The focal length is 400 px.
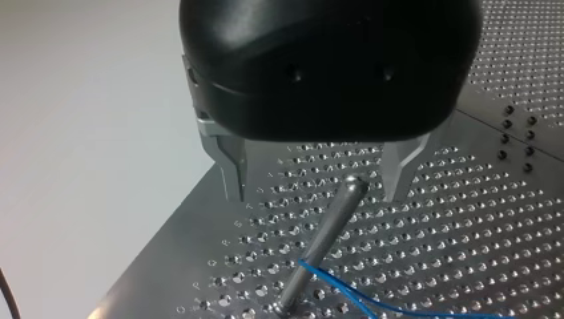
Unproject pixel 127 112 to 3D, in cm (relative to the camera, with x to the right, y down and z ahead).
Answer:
(-15.4, -5.8, 39.3)

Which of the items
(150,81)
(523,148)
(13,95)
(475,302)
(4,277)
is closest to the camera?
(4,277)

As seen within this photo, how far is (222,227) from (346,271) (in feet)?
0.352

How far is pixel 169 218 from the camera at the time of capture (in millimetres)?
323

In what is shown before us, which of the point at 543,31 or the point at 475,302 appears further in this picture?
the point at 543,31

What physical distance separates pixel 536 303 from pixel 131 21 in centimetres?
51.9

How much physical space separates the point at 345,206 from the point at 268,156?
20.1 cm

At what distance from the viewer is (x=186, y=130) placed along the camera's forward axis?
1.293ft

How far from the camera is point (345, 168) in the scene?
396 millimetres

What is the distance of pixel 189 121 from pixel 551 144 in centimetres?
42.6

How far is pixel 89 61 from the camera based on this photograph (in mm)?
425

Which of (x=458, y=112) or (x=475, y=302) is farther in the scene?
(x=458, y=112)

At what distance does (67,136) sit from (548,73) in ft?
2.061

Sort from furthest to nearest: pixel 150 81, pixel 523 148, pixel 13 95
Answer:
pixel 523 148 > pixel 150 81 > pixel 13 95

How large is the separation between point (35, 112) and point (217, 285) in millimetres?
235

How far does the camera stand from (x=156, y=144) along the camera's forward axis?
0.375m

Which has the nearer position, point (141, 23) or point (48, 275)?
point (48, 275)

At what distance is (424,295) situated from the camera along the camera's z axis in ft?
1.092

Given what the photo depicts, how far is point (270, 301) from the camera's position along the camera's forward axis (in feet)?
0.992

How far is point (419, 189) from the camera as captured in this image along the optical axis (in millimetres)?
402

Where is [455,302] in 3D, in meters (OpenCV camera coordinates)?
(0.139, 0.108, 0.335)

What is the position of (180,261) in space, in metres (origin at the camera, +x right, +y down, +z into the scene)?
(-0.080, 0.067, 0.305)

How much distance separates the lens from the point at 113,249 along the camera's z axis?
306mm
